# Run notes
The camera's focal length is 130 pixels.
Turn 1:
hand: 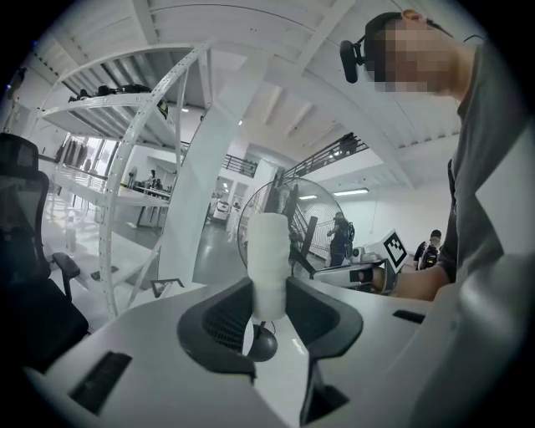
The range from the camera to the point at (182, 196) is 0.733 m.
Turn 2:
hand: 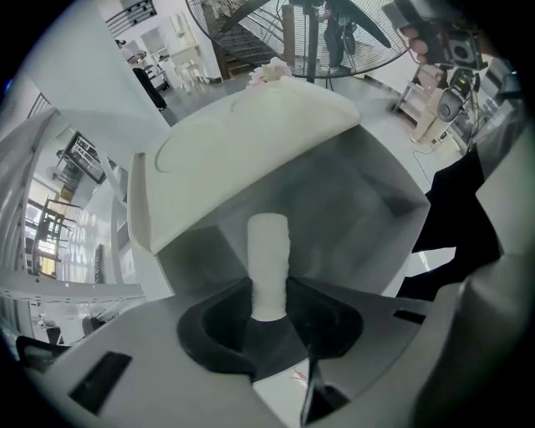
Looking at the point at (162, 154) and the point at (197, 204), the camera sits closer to the point at (197, 204).
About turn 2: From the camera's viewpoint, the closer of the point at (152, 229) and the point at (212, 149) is the point at (152, 229).
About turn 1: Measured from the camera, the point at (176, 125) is 0.536 m away.
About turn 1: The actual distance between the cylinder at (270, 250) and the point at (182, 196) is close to 0.856 m.
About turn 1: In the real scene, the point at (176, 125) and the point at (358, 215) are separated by 4.241 m, point to point.
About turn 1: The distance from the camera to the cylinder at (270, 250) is 0.102 m.
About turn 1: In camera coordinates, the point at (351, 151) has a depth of 2.813 m.
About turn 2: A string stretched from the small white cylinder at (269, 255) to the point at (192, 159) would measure 0.114 m.
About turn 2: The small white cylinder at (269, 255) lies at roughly 0.098 m from the camera.
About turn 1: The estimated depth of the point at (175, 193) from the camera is 0.718 m.
